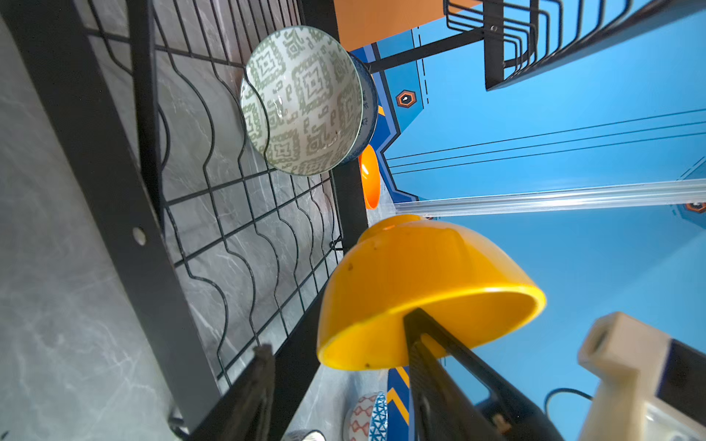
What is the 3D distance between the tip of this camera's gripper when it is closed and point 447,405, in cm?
4.1

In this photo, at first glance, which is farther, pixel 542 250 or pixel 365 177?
pixel 542 250

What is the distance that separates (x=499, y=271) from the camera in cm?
9.5

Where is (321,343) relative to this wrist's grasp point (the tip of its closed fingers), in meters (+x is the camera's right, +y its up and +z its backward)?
(-0.009, -0.001, -0.013)

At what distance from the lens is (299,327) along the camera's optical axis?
27.6cm

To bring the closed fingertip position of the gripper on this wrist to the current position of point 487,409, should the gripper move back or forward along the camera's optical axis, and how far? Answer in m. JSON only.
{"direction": "forward", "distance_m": 0.038}

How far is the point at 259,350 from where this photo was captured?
8.6 cm

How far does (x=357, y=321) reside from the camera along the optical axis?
93 millimetres

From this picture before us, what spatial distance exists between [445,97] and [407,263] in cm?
55.1

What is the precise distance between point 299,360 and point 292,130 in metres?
0.221

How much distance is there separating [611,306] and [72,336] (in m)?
0.990

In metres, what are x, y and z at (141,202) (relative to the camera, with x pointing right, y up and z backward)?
(-0.087, 0.006, -0.106)

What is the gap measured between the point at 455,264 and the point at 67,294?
0.648 ft

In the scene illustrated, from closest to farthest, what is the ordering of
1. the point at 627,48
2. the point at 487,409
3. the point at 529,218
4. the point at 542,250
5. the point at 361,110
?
the point at 487,409
the point at 361,110
the point at 627,48
the point at 542,250
the point at 529,218

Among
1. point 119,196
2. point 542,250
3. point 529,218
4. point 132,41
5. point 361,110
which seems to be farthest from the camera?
point 529,218

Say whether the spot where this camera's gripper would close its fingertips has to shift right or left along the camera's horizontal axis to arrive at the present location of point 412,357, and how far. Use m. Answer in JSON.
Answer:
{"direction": "right", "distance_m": 0.026}

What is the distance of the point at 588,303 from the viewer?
25.84 inches

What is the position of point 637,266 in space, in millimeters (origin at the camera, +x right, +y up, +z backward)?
(772, -123, -651)

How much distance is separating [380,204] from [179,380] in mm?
620

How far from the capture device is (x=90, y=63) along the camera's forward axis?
9.2 centimetres

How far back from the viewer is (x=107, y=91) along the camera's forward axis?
0.093 m

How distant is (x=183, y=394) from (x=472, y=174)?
0.806 metres

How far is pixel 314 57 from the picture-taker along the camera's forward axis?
9.41 inches

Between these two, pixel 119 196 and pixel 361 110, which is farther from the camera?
pixel 361 110

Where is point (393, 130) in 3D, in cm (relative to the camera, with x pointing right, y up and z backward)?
(13.0, 20.9, -64.3)

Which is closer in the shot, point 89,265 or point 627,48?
point 89,265

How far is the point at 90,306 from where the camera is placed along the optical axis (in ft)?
0.465
